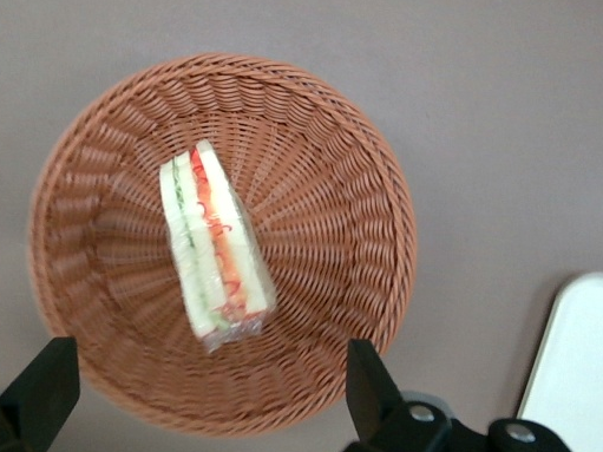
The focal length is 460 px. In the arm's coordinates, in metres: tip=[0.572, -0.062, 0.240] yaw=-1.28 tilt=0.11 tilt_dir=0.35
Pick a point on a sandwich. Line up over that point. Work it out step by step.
Sandwich: pixel (212, 246)
Where the gripper would land: (230, 273)
Offset right in the image ≈ -0.011 m
Offset up in the image ≈ 0.016 m
Image right, in the arm's axes = (cos(yaw), sin(yaw)) = (cos(-1.28), sin(-1.28)) = (0.287, -0.958)
Image up, in the arm's axes = (-sin(yaw), cos(yaw)) = (0.958, 0.287)
Move = offset right · image right + offset up · image up = -0.011 · (0.287, -0.958) + 0.016 · (0.958, 0.287) = (0.012, 0.015) m
New position = tip + move = (0.572, -0.062) + (0.012, 0.015) = (0.584, -0.047) m
Length of the move = √(0.012² + 0.015²) = 0.019 m
Lined up to begin with (within 0.02 m)? 0.019 < 0.02, so yes
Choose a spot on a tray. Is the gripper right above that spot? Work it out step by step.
Tray: pixel (582, 377)
Where the gripper would land: (230, 273)
Offset right in the image ≈ 0.309 m
Offset up in the image ≈ -0.123 m
Image right, in the arm's axes = (cos(yaw), sin(yaw)) = (cos(-1.28), sin(-1.28)) = (0.287, -0.958)
Image up, in the arm's axes = (-sin(yaw), cos(yaw)) = (0.958, 0.287)
Move = offset right · image right + offset up · image up = 0.309 · (0.287, -0.958) + (-0.123) · (0.958, 0.287) = (-0.029, -0.331) m
New position = tip + move = (0.572, -0.062) + (-0.029, -0.331) = (0.543, -0.393) m
Length of the move = √((-0.029)² + (-0.331)²) = 0.332 m
Lined up (within 0.02 m)? 0.332 ≥ 0.02, so no
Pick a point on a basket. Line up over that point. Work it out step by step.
Basket: pixel (352, 217)
Where the gripper would land: (230, 273)
Offset right in the image ≈ 0.099 m
Offset up in the image ≈ 0.023 m
Image right, in the arm's axes = (cos(yaw), sin(yaw)) = (cos(-1.28), sin(-1.28)) = (0.287, -0.958)
Image up, in the arm's axes = (-sin(yaw), cos(yaw)) = (0.958, 0.287)
Move = offset right · image right + offset up · image up = 0.099 · (0.287, -0.958) + 0.023 · (0.958, 0.287) = (0.050, -0.088) m
New position = tip + move = (0.572, -0.062) + (0.050, -0.088) = (0.622, -0.150) m
Length of the move = √(0.050² + (-0.088)²) = 0.101 m
Lined up to begin with (within 0.02 m)? 0.101 ≥ 0.02, so no
